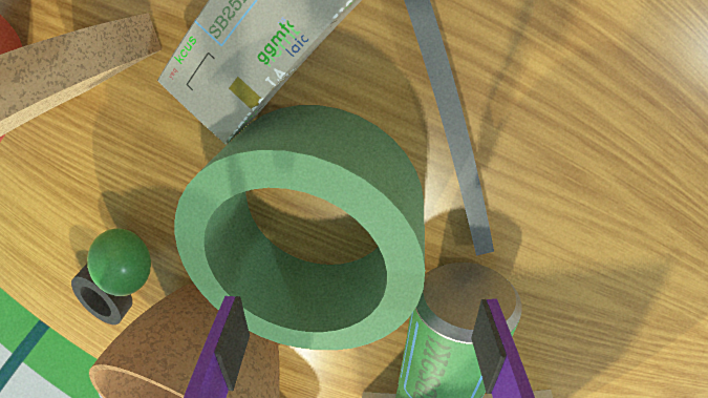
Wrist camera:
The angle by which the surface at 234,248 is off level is 90°.
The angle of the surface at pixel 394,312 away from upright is 90°.
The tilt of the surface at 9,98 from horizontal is 90°.
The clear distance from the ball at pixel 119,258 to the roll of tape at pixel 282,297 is 6.2 centimeters.
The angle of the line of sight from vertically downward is 33°.
